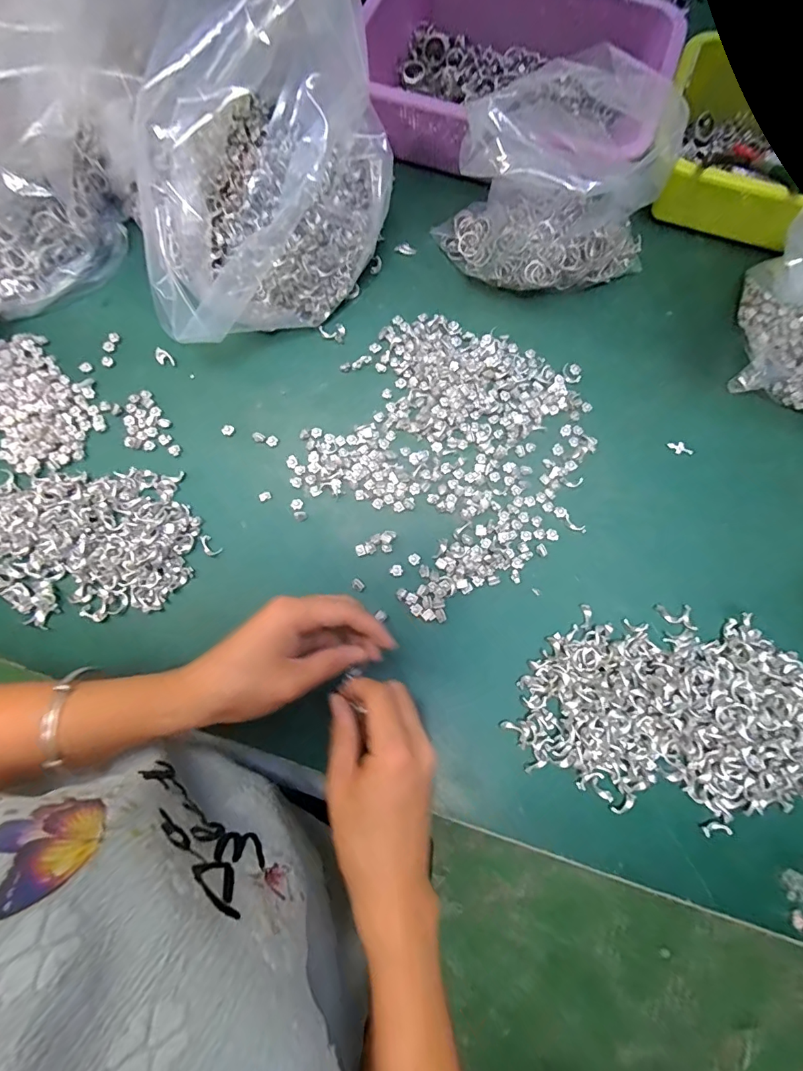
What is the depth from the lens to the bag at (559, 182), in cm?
39.4
